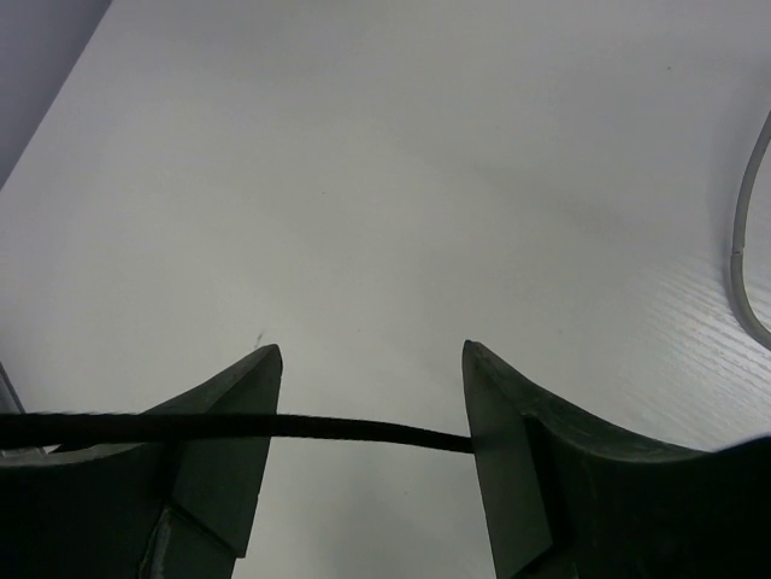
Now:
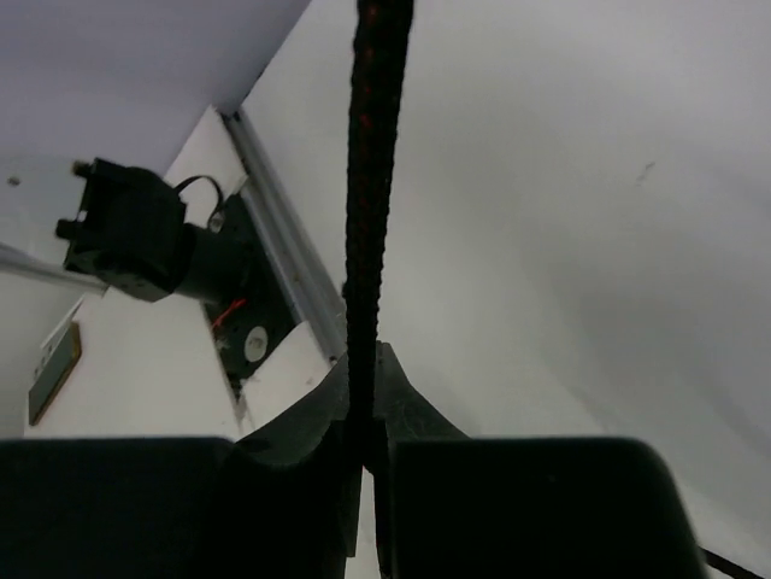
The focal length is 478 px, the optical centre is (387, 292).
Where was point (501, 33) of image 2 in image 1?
[168, 212]
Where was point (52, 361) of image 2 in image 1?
out of view
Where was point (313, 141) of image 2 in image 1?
[30, 305]
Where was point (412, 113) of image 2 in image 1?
[109, 281]
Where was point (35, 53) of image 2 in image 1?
out of view
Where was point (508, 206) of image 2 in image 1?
[180, 369]
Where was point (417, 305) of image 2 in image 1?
hidden
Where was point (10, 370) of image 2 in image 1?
out of view
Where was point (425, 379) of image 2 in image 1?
hidden
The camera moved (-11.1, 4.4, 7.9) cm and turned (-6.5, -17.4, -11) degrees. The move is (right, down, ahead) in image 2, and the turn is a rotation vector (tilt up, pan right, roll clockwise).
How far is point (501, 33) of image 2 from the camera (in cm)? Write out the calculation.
Same point in image 1: (168, 212)
Lens distortion: small
With the camera's turn undone = (168, 212) rotated by (6.5, 17.4, 11) degrees = (345, 139)
Shift in x = 345 - 501 = -156 px
Pixels from centre = 345 - 387 = -42 px
Depth = (focal length * move right - pixels from centre * move ahead) / shift = (478 * (-11.1) - (-42) * 7.9) / (-156) = (-5305.8 - (-331.8)) / (-156) = -4974 / (-156) = 31.9 cm
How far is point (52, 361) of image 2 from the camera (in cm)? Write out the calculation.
Same point in image 1: out of view, so can't triangulate
Depth by eye ~ 74.4 cm
